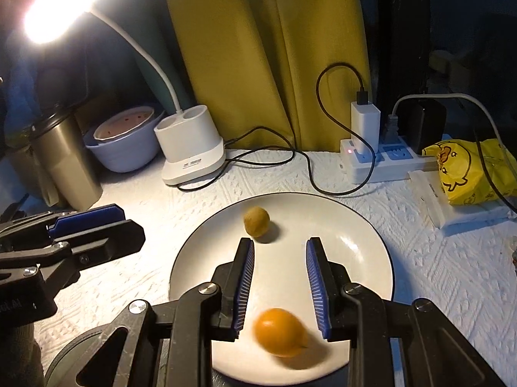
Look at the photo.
After a quarter turn clockwise of the image, which of the orange near (280, 331) or the small brown fruit near (257, 221) lies closer to the right edge?
[A] the orange [B] the small brown fruit
Answer: B
If someone wrongly assumed the orange near (280, 331) and the small brown fruit near (257, 221) were equally far from the camera, would they underestimate or overestimate how big the small brown fruit near (257, 221) is compared with the orange near (280, 331)?
[A] underestimate [B] overestimate
Answer: A
Would you be wrong to say the white plate near (364, 238) is in neither the centre nor the right of the picture?
[A] yes [B] no
Answer: A
